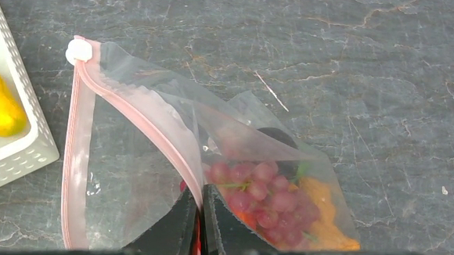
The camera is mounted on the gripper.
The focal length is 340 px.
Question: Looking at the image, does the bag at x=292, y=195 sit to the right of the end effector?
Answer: yes

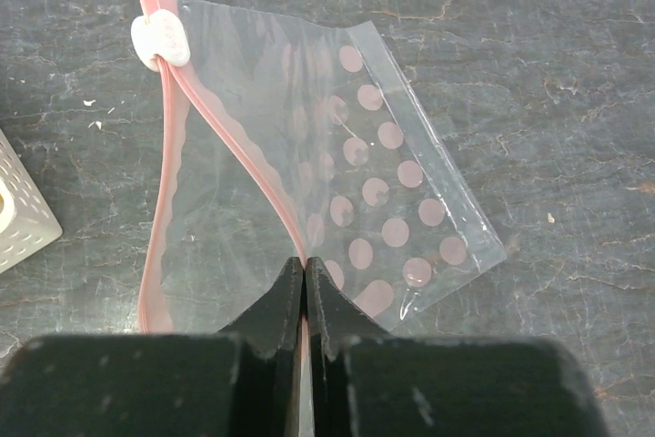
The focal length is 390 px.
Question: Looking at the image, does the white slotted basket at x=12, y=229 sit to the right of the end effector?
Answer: no

